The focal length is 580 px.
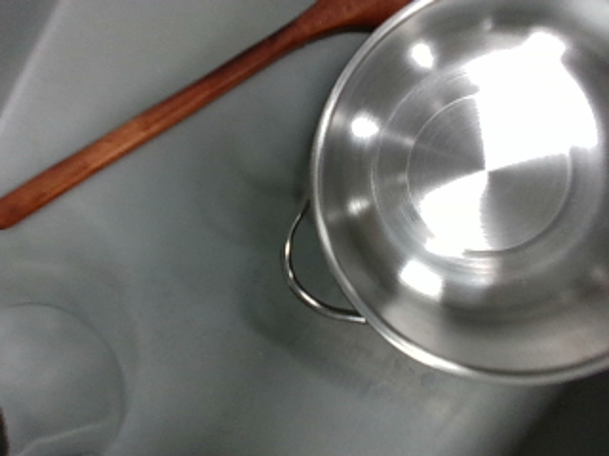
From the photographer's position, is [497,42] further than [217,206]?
No

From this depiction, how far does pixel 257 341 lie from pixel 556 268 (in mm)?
122

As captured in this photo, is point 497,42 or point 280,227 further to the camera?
point 280,227

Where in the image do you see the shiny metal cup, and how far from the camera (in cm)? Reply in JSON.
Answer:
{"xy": [467, 181], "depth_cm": 22.4}

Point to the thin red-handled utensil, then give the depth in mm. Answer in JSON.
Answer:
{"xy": [162, 124], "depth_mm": 231}

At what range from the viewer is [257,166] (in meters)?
0.235

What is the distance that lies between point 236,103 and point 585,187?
0.137m

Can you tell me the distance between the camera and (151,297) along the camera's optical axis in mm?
248

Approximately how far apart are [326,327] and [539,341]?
83 millimetres

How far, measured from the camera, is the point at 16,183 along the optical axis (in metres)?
0.250

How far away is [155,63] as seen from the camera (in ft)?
0.773

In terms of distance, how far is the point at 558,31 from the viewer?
20.5 cm

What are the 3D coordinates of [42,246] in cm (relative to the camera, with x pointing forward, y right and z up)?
(25.2, -11.7, -0.8)

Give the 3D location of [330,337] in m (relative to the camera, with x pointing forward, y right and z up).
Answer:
(0.239, 0.006, -0.046)

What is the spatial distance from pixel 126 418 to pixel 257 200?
0.374ft

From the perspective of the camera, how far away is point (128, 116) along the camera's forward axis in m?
0.240

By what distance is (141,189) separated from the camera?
0.795 feet

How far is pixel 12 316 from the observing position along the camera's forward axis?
257mm
